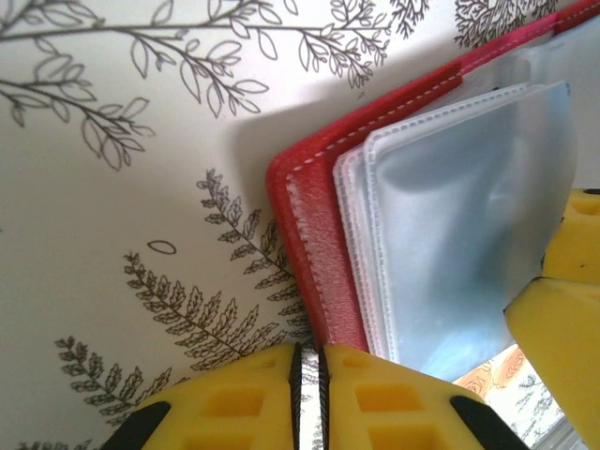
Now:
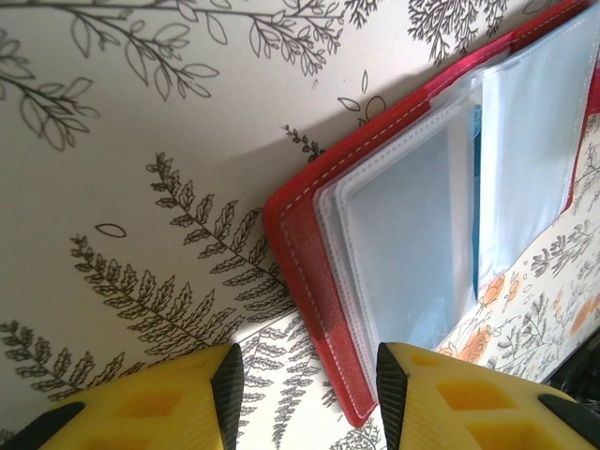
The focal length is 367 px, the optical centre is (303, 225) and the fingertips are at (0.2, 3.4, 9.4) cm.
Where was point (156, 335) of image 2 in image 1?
[201, 350]
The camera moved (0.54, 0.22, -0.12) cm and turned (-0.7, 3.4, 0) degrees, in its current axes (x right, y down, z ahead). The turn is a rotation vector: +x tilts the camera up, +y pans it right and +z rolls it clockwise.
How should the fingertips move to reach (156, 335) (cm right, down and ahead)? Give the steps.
In image 1: (201, 350)
Lens distortion: small
Without the rotation = (201, 350) rotated by (0.7, -3.4, 0) degrees = (178, 347)
Disparity in x = 178 - 156 = 22 px
Pixels from centre = 178 - 303 = -125 px
Depth = (focal length * move right - pixels from centre * move ahead) / disparity = (367 * 0.54 - (-125) * (-0.12)) / 22 = (198.18 - 15) / 22 = 183.18 / 22 = 8.3 cm
Right of the camera = (x - centre x) * depth / focal length = (156 - 303) * 8.3 / 367 = -3.3 cm
Down from the camera = (y - centre y) * depth / focal length = (335 - 225) * 8.3 / 367 = 2.5 cm
Offset = (right, down, depth) - fingertips = (-3.3, 2.5, 8.3) - (0.2, 3.4, 9.4) = (-3.5, -0.9, -1.1) cm
Between the fingers? maybe
